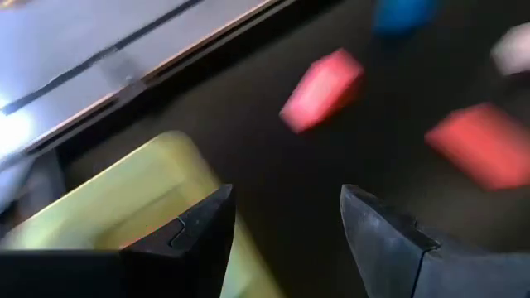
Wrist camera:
**How far to the left or right of where the gripper is pointing is the orange-red block near 479,137? Answer in cm.**
Right by 14.9 centimeters

**Camera-to-orange-red block near 479,137 range? Answer in cm.**
19.9 centimeters

